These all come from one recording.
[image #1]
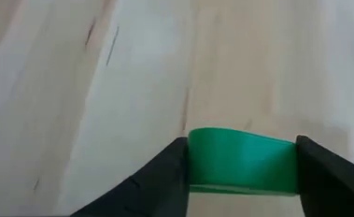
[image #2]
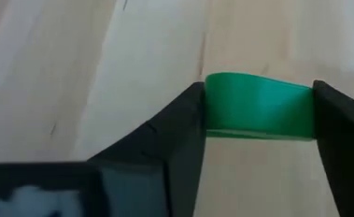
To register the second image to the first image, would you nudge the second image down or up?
down

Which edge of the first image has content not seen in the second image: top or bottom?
top

